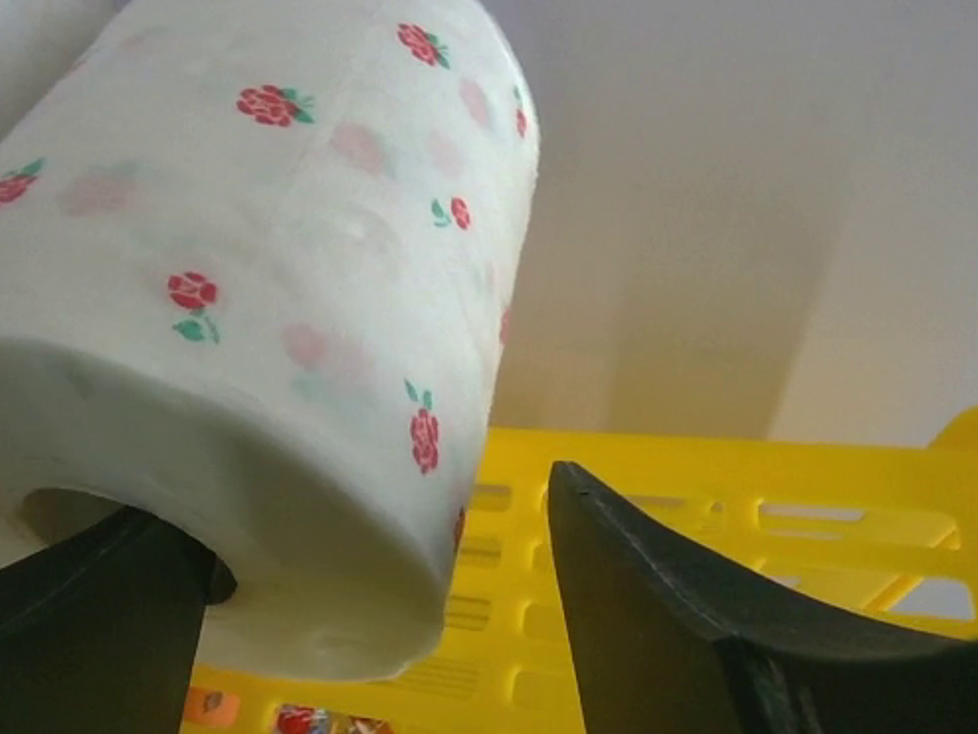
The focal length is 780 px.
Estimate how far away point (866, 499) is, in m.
0.180
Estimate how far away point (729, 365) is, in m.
0.248
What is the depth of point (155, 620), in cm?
10.9
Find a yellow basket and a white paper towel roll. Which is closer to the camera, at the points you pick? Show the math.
Yellow basket: pixel (887, 533), depth ≈ 17.9 cm
White paper towel roll: pixel (210, 299), depth ≈ 9.4 cm
Depths: 9.4 < 17.9
Closer to the camera: white paper towel roll
